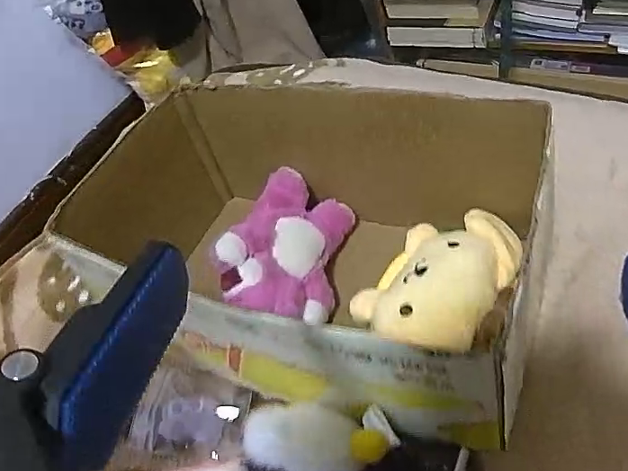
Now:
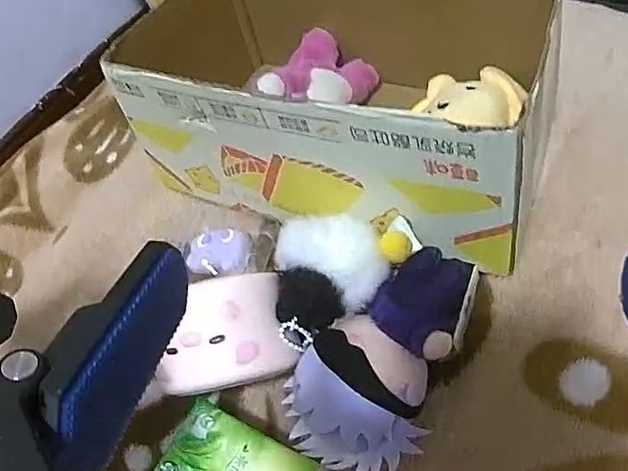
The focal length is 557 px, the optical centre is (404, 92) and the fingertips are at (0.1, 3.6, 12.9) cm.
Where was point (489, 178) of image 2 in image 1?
[467, 390]
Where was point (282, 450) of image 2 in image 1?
out of view
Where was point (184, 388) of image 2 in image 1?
out of view
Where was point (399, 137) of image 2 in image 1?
[360, 354]
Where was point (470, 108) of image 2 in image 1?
[449, 277]
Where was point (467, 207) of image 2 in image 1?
[447, 404]
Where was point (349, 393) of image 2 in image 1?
out of view
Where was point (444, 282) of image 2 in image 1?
out of view
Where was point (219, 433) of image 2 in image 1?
out of view
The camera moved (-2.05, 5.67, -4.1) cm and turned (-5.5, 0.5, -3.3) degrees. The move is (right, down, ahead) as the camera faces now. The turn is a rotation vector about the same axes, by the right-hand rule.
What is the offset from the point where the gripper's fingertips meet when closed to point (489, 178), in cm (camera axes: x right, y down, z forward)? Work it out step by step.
In image 1: (467, 390)
Lens distortion: too large to triangulate
Depth ≈ 23.5 cm
Right of the camera = (x - centre x) × depth / focal length = (489 - 404) × 23.5 / 557 = 3.6 cm
Down from the camera = (y - centre y) × depth / focal length = (178 - 92) × 23.5 / 557 = 3.6 cm
From the fingertips = (right, down, depth) - fingertips = (3.6, 3.6, 23.5) - (0.1, 3.6, 12.9) = (3.5, 0.0, 10.6) cm
Between the fingers? no
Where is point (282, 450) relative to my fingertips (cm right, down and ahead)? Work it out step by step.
In image 1: out of view, so can't triangulate
Depth ≈ 21.0 cm
Right of the camera ≈ -5.5 cm
Down from the camera ≈ 16.3 cm
From the fingertips = (right, down, depth) - fingertips = (-5.5, 16.3, 21.0) - (0.1, 3.6, 12.9) = (-5.6, 12.7, 8.1) cm
Between the fingers? no
